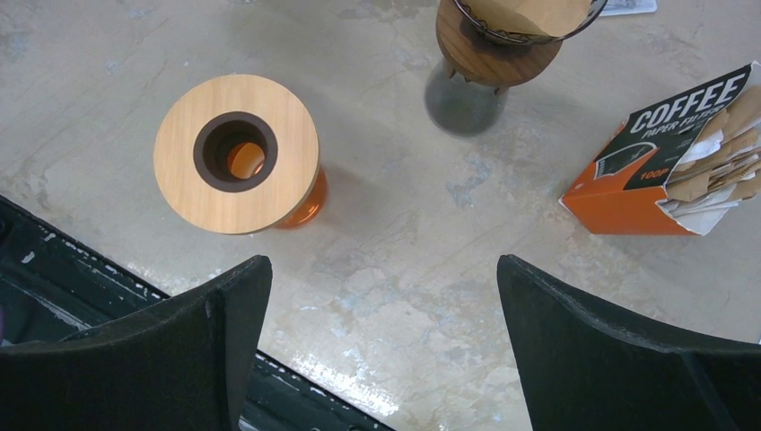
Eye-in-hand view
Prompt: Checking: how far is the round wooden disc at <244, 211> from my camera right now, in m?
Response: 0.276 m

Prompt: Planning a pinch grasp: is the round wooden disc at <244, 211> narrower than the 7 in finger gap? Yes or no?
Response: Yes

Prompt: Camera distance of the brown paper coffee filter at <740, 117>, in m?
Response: 0.292 m

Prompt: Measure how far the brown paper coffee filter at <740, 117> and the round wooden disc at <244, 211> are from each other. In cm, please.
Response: 37.6 cm

